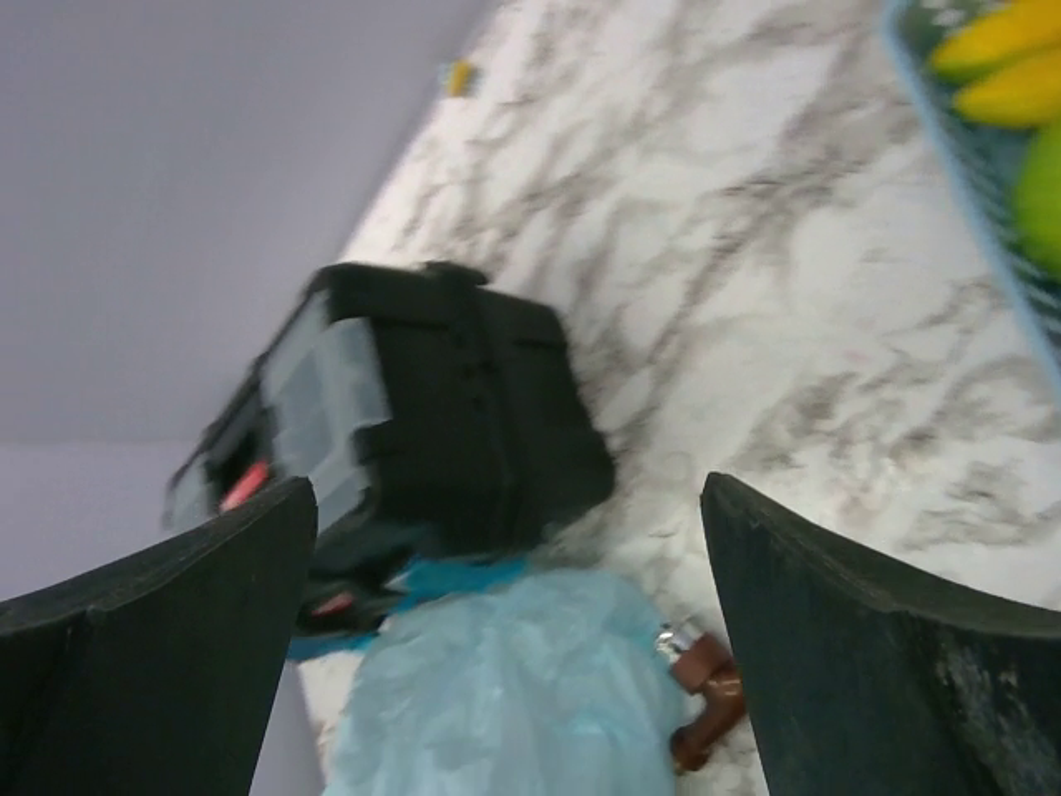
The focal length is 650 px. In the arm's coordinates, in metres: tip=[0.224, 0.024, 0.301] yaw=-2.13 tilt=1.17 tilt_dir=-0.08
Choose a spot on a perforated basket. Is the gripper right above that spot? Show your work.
Perforated basket: pixel (982, 156)
Where the gripper would land: (921, 466)
Offset right in the image ≈ 0.044 m
Offset up in the image ≈ 0.147 m
Image right, in the arm's axes = (cos(yaw), sin(yaw)) = (cos(-2.13), sin(-2.13)) = (-0.531, -0.848)
Image up, in the arm's axes = (-sin(yaw), cos(yaw)) = (0.848, -0.531)
Move = offset right × image right + offset up × image up = 0.044 × (-0.531, -0.848) + 0.147 × (0.848, -0.531) = (0.101, -0.115) m
Goal = tip + move = (0.224, 0.024) + (0.101, -0.115) = (0.325, -0.091) m
Length of the move = √(0.101² + (-0.115)²) = 0.153 m
Lined up (within 0.02 m)? 0.153 ≥ 0.02, so no
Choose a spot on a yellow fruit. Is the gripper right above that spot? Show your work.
Yellow fruit: pixel (1018, 98)
Where the gripper would land: (921, 466)
Offset right in the image ≈ 0.063 m
Offset up in the image ≈ 0.160 m
Image right, in the arm's axes = (cos(yaw), sin(yaw)) = (cos(-2.13), sin(-2.13)) = (-0.531, -0.848)
Image up, in the arm's axes = (-sin(yaw), cos(yaw)) = (0.848, -0.531)
Move = offset right × image right + offset up × image up = 0.063 × (-0.531, -0.848) + 0.160 × (0.848, -0.531) = (0.102, -0.138) m
Goal = tip + move = (0.224, 0.024) + (0.102, -0.138) = (0.326, -0.114) m
Length of the move = √(0.102² + (-0.138)²) = 0.172 m
Lined up (within 0.02 m)? 0.172 ≥ 0.02, so no
